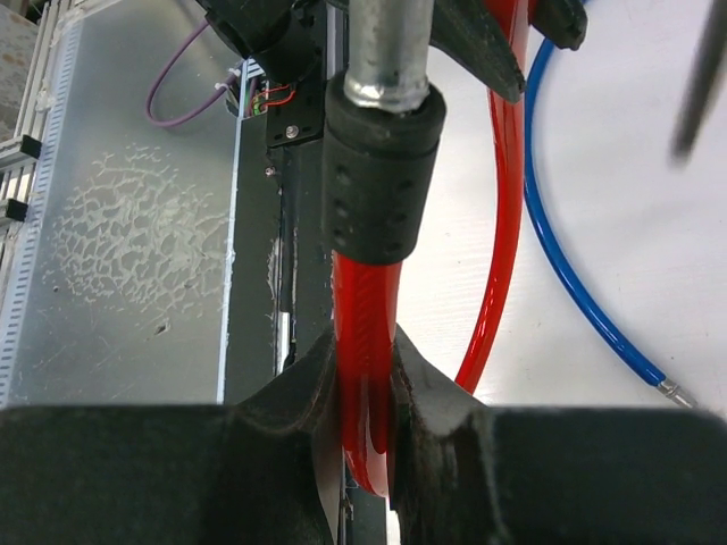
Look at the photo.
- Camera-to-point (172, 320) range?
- 48.7 centimetres
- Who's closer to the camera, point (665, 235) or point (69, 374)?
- point (665, 235)
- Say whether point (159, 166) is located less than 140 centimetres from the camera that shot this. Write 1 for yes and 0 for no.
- 1
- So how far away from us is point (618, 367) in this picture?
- 31.7 centimetres
